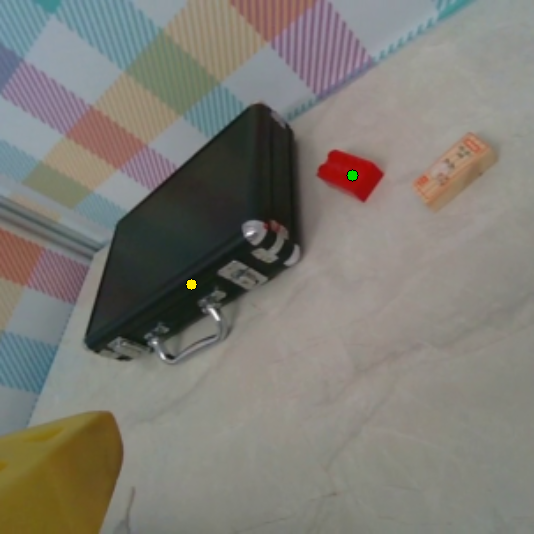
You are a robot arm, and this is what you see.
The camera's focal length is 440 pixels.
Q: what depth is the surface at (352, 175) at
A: Approximately 390 millimeters.
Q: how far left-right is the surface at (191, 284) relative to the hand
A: For the surface at (191, 284): 136 millimeters left.
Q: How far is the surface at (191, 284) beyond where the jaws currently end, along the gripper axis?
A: 301 millimeters from the fingertips.
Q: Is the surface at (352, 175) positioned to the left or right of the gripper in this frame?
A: Right for the surface at (352, 175).
